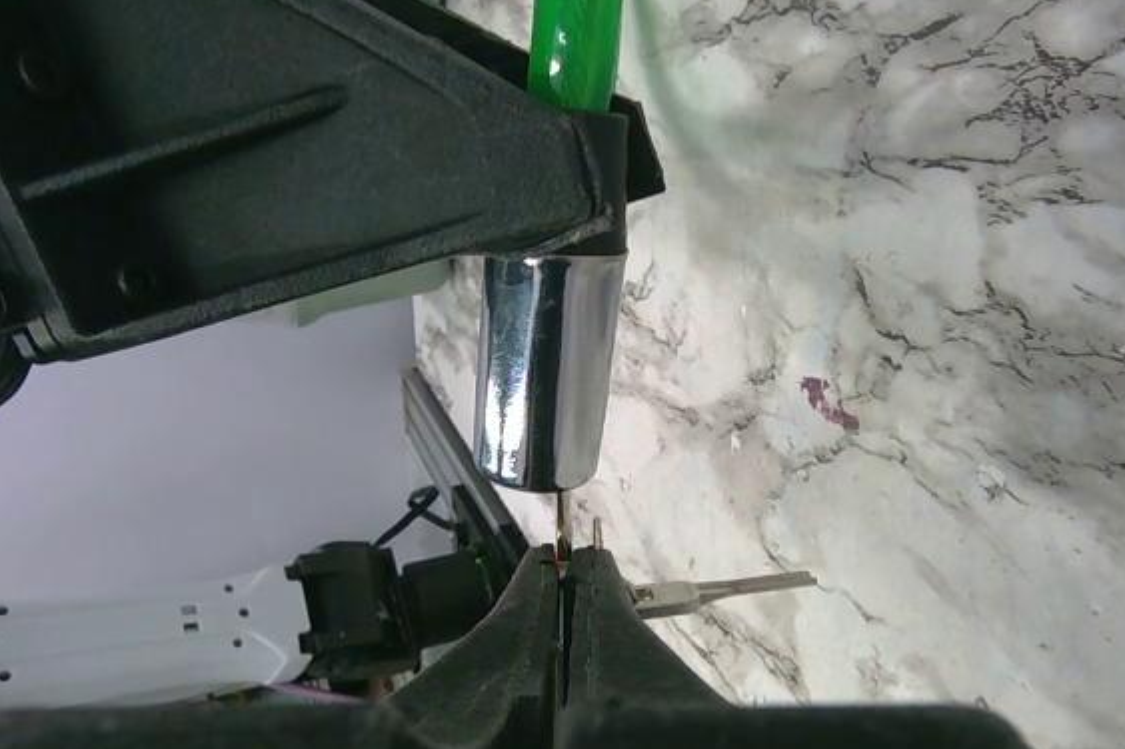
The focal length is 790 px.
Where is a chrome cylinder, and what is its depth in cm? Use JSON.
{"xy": [548, 330], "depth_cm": 11.5}
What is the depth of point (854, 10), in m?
0.186
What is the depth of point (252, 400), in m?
0.737
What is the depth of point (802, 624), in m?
0.250
